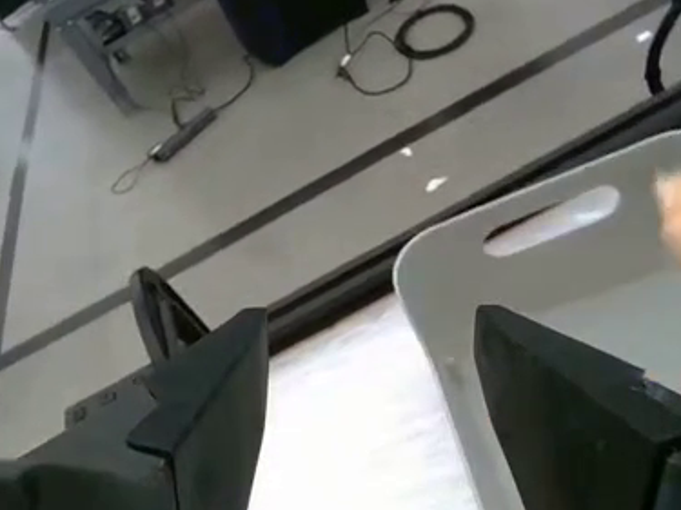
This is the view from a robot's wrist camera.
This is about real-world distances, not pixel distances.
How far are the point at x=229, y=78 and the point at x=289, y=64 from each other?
roughly 0.9 feet

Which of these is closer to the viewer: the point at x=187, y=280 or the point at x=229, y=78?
the point at x=187, y=280

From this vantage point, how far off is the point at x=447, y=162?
roughly 5.3 feet

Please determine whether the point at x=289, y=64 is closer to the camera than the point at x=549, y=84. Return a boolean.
false

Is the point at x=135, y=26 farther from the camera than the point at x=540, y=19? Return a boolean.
true

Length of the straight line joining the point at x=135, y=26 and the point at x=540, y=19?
roughly 5.7 feet

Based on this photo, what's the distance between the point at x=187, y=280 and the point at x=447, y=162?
roughly 2.7 feet

